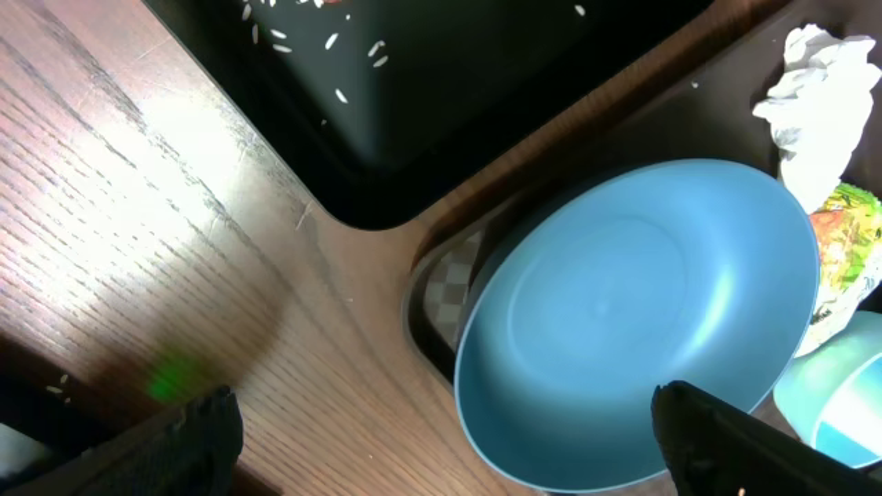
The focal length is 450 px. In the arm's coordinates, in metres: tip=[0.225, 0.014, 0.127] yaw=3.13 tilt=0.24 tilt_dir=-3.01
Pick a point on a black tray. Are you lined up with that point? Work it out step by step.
Black tray: pixel (383, 152)
Where the gripper would land: (386, 234)
Error right in the picture ≈ 0.004 m
Error up in the picture ≈ 0.025 m
Picture right, in the arm's axes = (cos(yaw), sin(yaw)) = (cos(3.13), sin(3.13)) = (-1.000, 0.012)
Picture up, in the arm's axes = (-sin(yaw), cos(yaw)) = (-0.012, -1.000)
Move = error right × picture right + error up × picture up = 0.004 × (-1.000, 0.012) + 0.025 × (-0.012, -1.000) = (-0.004, -0.025) m
New position = tip + move = (0.225, 0.014) + (-0.004, -0.025) = (0.221, -0.011) m
Length of the move = √((-0.004)² + (-0.025)²) = 0.025 m
Lined up (within 0.02 m)? 0.025 ≥ 0.02, so no
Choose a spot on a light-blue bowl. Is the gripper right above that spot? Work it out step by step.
Light-blue bowl: pixel (651, 291)
Where the gripper would land: (386, 234)
Error right in the picture ≈ 0.161 m
Error up in the picture ≈ -0.064 m
Picture right, in the arm's axes = (cos(yaw), sin(yaw)) = (cos(3.13), sin(3.13)) = (-1.000, 0.012)
Picture up, in the arm's axes = (-sin(yaw), cos(yaw)) = (-0.012, -1.000)
Move = error right × picture right + error up × picture up = 0.161 × (-1.000, 0.012) + (-0.064) × (-0.012, -1.000) = (-0.160, 0.066) m
New position = tip + move = (0.225, 0.014) + (-0.160, 0.066) = (0.065, 0.080) m
Length of the move = √((-0.160)² + 0.066²) = 0.173 m
Lined up (within 0.02 m)? 0.173 ≥ 0.02, so no
